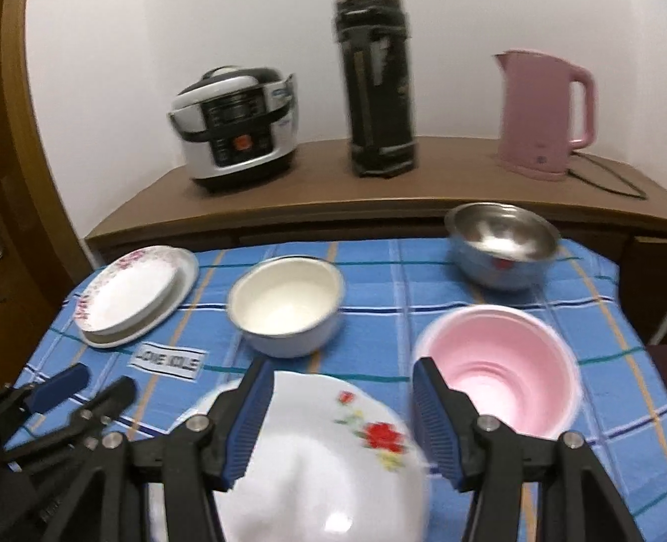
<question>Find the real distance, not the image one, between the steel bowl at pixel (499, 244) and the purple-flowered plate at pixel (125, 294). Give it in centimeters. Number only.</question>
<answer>49.2</answer>
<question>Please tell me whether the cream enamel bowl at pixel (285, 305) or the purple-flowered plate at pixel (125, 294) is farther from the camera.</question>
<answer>purple-flowered plate</answer>
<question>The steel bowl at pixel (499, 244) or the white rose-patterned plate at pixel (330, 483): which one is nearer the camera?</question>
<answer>white rose-patterned plate</answer>
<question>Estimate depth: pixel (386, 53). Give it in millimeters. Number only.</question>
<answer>352</answer>
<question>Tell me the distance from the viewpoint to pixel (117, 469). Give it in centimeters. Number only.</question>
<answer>5.1</answer>
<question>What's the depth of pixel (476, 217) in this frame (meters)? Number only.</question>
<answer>0.329</answer>
